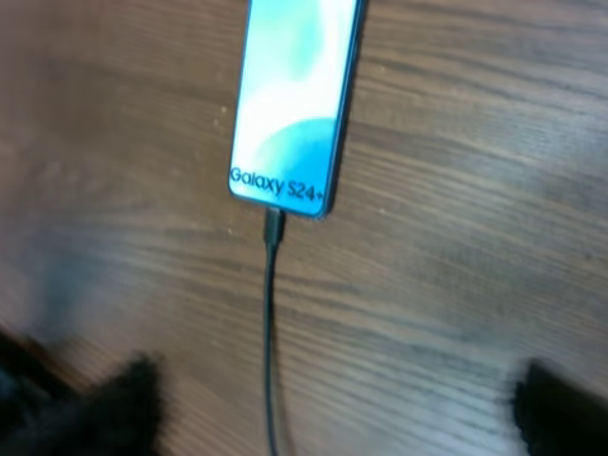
To center on the phone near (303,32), the arm must translate left.
The axial distance from the jaws to the phone is 18 cm.
The TCP, moving up or down in the tool frame to center on the phone, needs to go 7 cm up.
